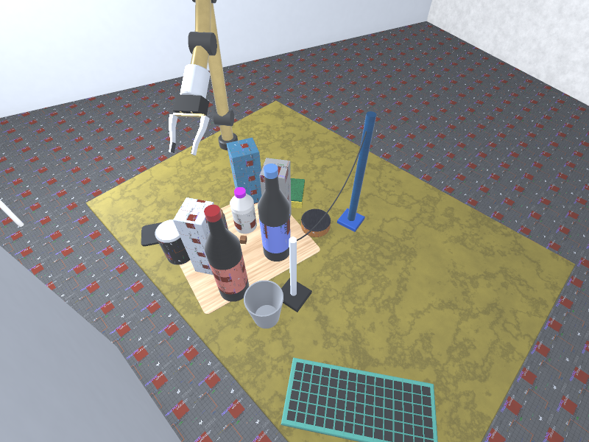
Checking: how far is the can seen at column 171, row 243 from the bottle seen at column 225, row 257? 21.2cm.
Roughly how much farther back than the bottle seen at column 225, row 257 is the point at column 355, row 222? 28.9cm.
Estimate depth: the can seen at column 171, row 243. 83.7cm.
Depth-wise, the point at column 240, row 115 or the point at column 536, row 288: which comes first? The point at column 536, row 288.
Which is nearer to us in this shot, the point at column 241, row 207 or the point at column 377, row 173? The point at column 241, row 207.
